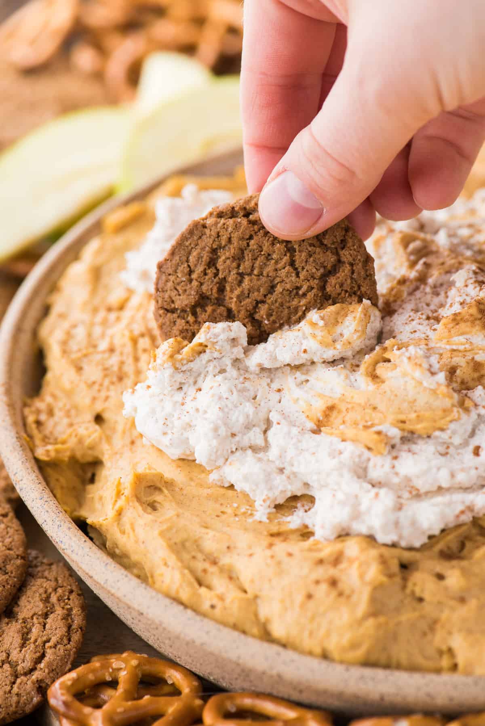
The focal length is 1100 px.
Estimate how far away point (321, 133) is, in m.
0.210
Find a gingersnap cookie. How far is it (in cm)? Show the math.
Pixel: (255, 273)
Edges: (155, 284), (373, 264)
Apparent span = √((373 − 155)² + (284 − 264)²) = 219 px
True span ≈ 4.9 cm
Depth = focal length × true span / apparent span = 1100 × 4.9 / 219 = 24.6 cm
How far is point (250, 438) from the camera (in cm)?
23.2
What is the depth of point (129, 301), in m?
0.291
